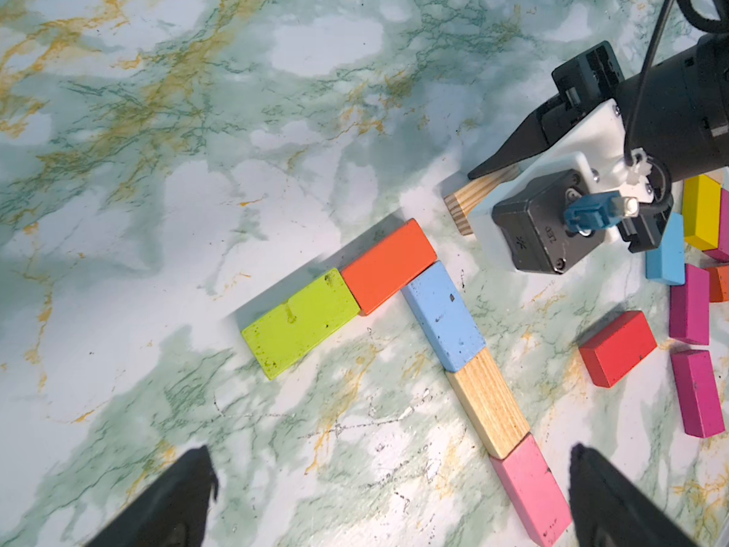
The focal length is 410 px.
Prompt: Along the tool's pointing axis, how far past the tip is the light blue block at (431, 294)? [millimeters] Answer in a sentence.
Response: The axial distance from the jaws to the light blue block at (431, 294) is 154 mm.

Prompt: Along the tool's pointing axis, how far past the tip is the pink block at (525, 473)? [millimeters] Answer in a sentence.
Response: The axial distance from the jaws to the pink block at (525, 473) is 108 mm.

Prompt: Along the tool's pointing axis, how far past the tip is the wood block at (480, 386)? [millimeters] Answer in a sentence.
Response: The axial distance from the jaws to the wood block at (480, 386) is 131 mm.

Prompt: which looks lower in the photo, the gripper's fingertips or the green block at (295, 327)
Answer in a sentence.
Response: In the photo, the gripper's fingertips appear lower than the green block at (295, 327).

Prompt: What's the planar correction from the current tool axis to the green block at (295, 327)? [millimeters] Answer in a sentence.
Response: The in-plane displacement from the gripper axis to the green block at (295, 327) amounts to 47 mm to the left and 55 mm down.

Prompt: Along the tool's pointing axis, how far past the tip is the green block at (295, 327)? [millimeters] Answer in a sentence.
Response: The axial distance from the jaws to the green block at (295, 327) is 118 mm.

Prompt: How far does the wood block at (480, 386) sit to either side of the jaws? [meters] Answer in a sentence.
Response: The lateral move that lines the hand up with the wood block at (480, 386) is 0.062 m to the right.

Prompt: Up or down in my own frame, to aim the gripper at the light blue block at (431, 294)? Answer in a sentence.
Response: In the gripper's own frame, the vertical direction toward the light blue block at (431, 294) is down.

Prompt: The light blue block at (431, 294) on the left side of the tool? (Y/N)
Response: N

